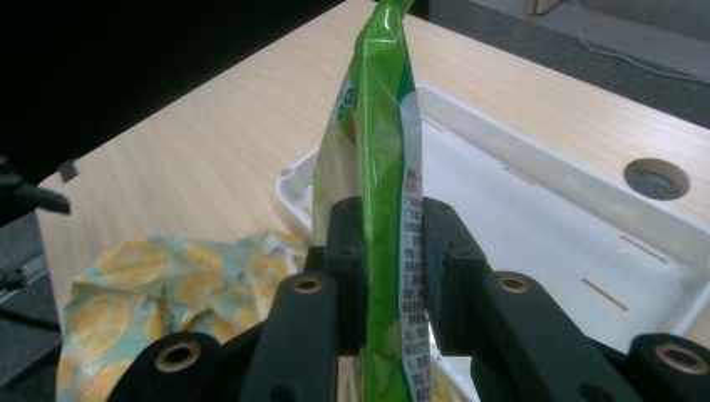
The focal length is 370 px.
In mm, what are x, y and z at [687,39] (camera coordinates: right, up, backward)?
(1116, 542, -1216)

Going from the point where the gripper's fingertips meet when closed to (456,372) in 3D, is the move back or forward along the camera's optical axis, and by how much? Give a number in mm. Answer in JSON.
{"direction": "forward", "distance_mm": 130}

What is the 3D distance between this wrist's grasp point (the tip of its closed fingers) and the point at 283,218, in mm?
286

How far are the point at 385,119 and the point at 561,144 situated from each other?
14.07 inches

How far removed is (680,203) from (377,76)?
0.363m

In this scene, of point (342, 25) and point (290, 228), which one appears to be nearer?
point (290, 228)

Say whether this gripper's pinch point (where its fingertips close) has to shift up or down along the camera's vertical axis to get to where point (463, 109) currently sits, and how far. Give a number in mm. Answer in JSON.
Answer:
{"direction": "up", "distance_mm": 101}

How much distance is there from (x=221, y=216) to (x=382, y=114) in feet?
1.170

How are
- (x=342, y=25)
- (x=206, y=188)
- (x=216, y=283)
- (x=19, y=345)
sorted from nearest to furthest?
1. (x=216, y=283)
2. (x=206, y=188)
3. (x=342, y=25)
4. (x=19, y=345)

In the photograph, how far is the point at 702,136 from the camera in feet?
1.145

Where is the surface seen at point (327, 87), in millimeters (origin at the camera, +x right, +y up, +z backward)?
(-37, 156, -501)

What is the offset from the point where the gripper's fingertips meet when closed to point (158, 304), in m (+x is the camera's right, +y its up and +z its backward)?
(-0.174, -0.081, -0.193)

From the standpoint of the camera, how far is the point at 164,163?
47.6 centimetres

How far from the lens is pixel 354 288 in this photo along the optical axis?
0.248 feet

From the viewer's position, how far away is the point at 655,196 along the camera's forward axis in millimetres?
328

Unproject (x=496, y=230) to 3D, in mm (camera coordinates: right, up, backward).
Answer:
(129, -27, -329)

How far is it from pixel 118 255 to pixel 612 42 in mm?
1605

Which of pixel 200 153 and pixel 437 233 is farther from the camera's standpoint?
pixel 200 153

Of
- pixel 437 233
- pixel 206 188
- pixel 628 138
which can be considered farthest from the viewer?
pixel 206 188

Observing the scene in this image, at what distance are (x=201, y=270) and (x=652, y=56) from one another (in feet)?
5.047

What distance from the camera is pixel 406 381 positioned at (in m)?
0.083

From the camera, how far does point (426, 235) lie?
8.7 centimetres

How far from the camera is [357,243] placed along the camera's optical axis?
0.080 m

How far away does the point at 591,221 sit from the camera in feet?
1.036

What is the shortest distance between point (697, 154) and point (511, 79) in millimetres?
196

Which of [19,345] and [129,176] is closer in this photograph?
[129,176]

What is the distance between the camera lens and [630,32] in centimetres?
129.4
